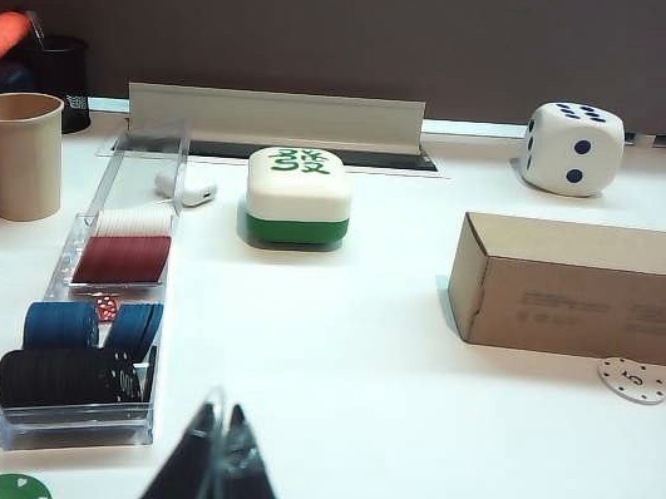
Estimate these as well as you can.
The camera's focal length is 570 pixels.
Measured from the fingertips, the brown rectangular box at (536,285) is 314 mm away.
The paper cup at (18,126) lies to the gripper's left.
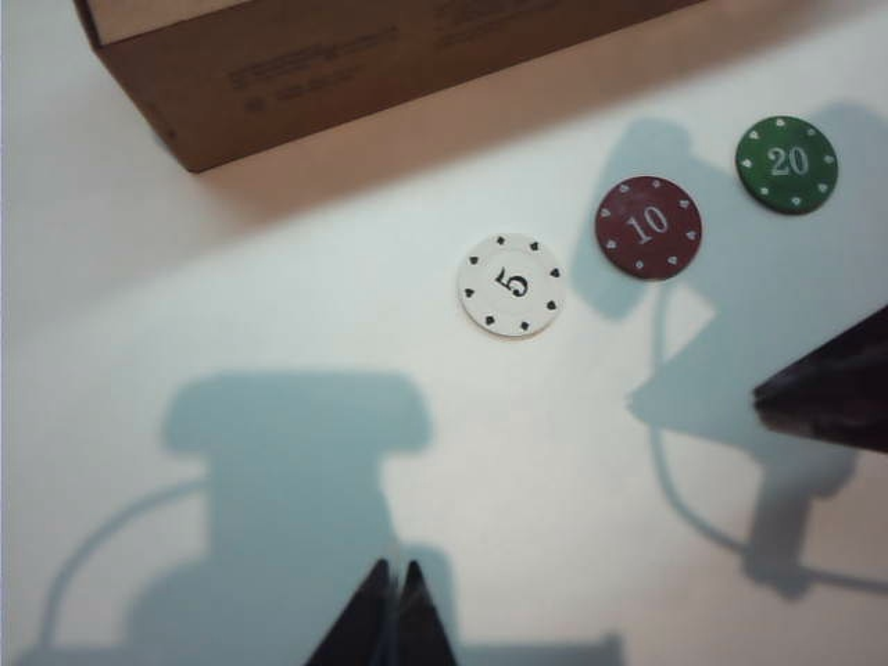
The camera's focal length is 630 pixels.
Measured from the fingertips, the white chip at (509,276) is 149 mm away.
The green chip at (787,163) lies to the gripper's right.
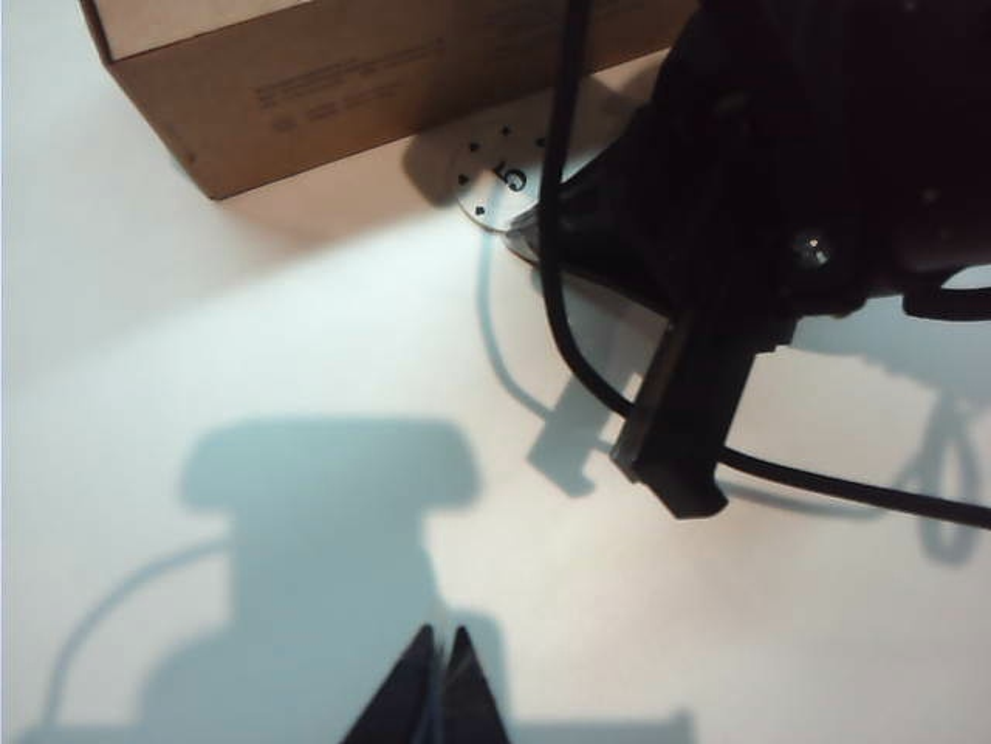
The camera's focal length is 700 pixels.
Measured from the fingertips, the brown rectangular box at (270,96) is 170 mm away.
